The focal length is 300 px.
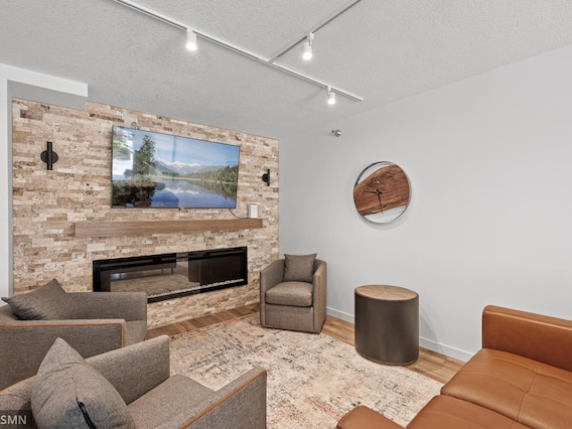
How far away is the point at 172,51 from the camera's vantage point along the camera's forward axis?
2.27m

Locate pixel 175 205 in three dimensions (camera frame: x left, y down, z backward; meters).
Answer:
(1.41, -0.11, -3.82)

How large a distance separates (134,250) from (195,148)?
1.49 meters

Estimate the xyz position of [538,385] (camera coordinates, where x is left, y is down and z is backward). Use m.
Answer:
(-1.36, 0.92, -1.62)

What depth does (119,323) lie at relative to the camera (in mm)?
2049

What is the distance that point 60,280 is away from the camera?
3085 mm

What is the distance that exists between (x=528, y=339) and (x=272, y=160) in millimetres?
3867

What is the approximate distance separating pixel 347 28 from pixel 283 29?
1.43 feet

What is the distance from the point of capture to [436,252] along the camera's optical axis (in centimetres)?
307

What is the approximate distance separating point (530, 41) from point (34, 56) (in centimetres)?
378

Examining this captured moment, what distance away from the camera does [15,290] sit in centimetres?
285

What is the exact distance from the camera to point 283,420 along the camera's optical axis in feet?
6.76

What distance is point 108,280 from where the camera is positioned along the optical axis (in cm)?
337

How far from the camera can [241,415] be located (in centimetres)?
126

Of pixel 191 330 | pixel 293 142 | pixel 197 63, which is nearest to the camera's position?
pixel 197 63

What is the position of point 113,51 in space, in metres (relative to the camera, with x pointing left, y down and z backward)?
(1.31, -1.24, -2.26)

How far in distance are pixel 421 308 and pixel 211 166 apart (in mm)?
3106

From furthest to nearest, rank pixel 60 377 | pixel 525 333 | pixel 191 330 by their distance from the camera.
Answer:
pixel 191 330
pixel 525 333
pixel 60 377

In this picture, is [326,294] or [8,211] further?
[326,294]

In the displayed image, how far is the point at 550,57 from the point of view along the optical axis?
238 cm

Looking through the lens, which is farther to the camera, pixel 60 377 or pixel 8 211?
pixel 8 211

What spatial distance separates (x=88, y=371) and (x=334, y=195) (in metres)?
3.36
